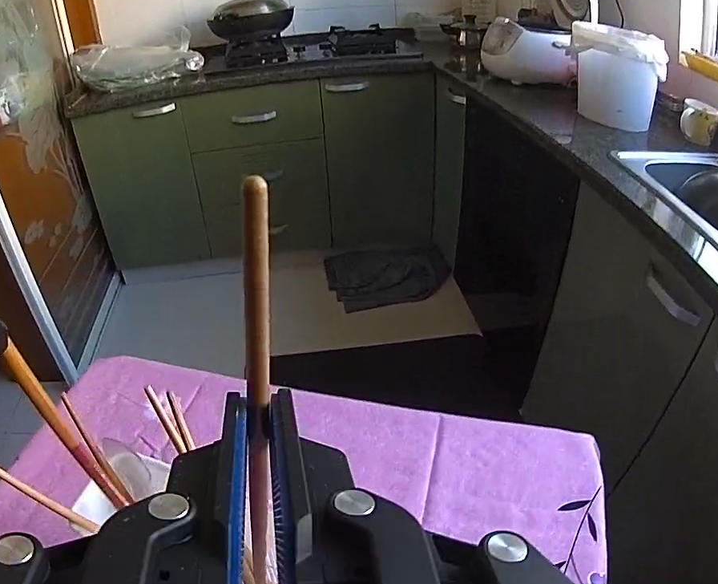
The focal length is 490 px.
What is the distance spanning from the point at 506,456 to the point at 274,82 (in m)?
1.403

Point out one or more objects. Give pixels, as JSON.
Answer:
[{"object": "white holder", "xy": [102, 500]}]

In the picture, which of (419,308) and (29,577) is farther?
(419,308)

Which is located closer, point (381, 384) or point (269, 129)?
point (381, 384)

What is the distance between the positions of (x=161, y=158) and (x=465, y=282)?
3.703 feet

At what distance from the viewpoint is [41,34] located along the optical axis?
1238 mm

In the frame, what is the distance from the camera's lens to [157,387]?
520 mm

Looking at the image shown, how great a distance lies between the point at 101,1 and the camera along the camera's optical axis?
1.619m

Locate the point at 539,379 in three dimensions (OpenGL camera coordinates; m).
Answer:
(0.452, -0.208, -1.150)

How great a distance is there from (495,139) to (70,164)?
1396 mm

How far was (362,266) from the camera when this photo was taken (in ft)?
6.375

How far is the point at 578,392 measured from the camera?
960 mm

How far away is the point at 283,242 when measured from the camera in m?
1.894

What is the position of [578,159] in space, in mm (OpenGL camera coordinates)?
(424, 242, -847)

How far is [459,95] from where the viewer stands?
1.401 m

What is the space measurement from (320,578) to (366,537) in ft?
0.034

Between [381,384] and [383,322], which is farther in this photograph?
[383,322]

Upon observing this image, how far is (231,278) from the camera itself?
192.1 cm
